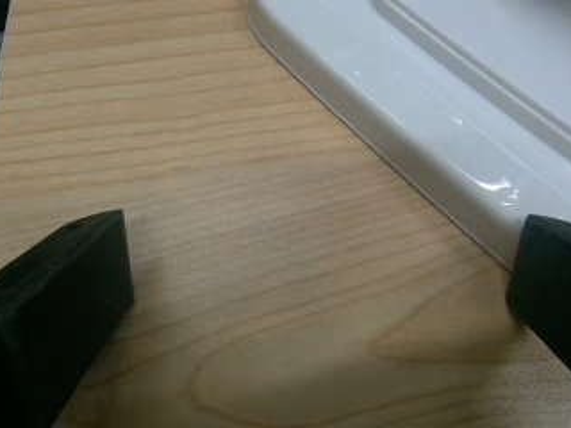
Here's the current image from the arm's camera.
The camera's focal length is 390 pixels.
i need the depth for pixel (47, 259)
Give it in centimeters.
6.4 centimeters
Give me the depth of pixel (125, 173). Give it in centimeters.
11.4 centimeters
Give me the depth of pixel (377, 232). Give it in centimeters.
10.8 centimeters
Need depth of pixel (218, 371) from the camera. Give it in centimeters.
9.3 centimeters
